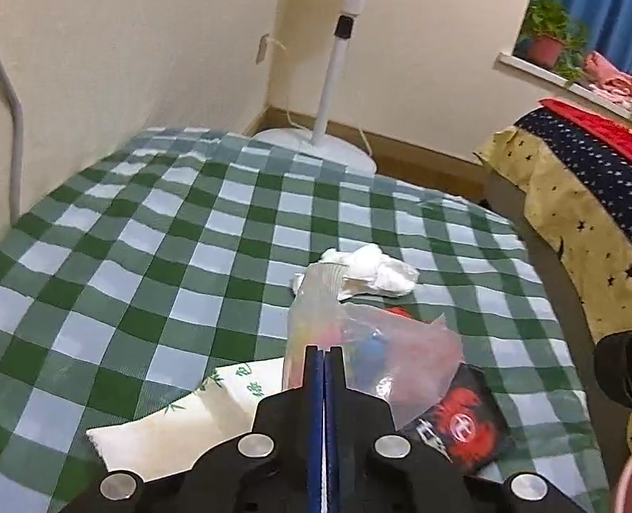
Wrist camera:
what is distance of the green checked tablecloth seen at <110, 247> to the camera Approximately 0.31 m
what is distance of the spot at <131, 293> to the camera Approximately 0.28 m
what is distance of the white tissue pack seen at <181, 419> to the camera Approximately 0.22 m
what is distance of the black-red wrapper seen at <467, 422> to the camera Approximately 0.24 m
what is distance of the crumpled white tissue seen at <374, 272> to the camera Approximately 0.34 m
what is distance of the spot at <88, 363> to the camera Approximately 0.22 m
